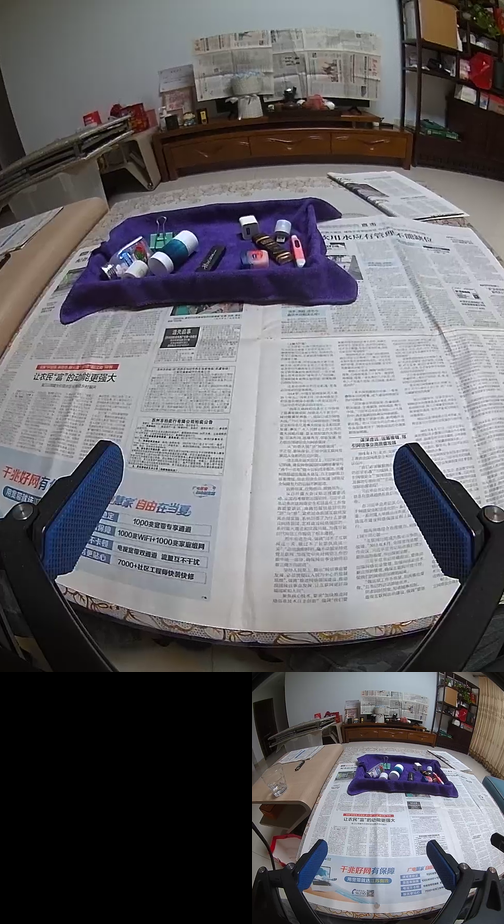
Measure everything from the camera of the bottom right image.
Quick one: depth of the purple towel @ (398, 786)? About 36.7 centimetres.
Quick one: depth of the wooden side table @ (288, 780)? About 35.6 centimetres.
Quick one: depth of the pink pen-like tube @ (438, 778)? About 42.2 centimetres.
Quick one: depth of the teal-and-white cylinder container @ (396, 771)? About 40.0 centimetres.
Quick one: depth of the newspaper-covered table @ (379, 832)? About 27.0 centimetres.
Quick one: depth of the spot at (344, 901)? About 15.2 centimetres.
